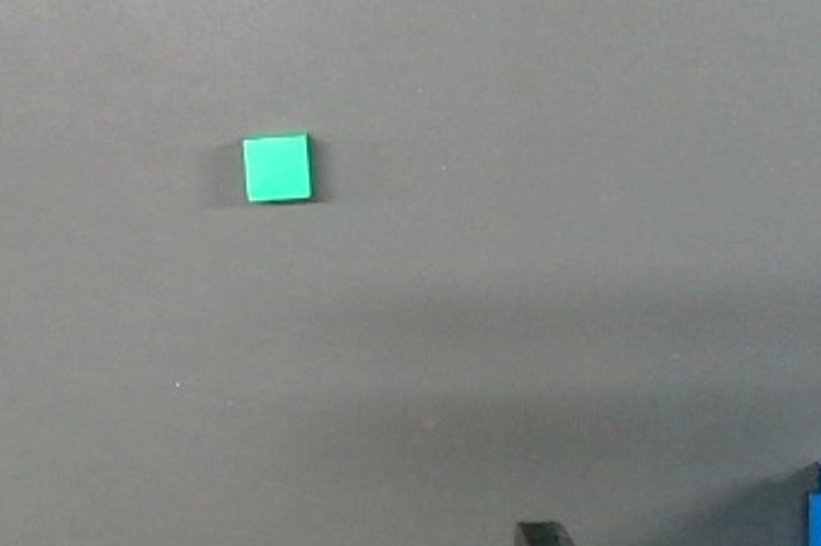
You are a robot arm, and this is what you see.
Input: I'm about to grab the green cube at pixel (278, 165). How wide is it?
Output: roughly 38 mm
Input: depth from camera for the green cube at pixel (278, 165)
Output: It's about 538 mm away.
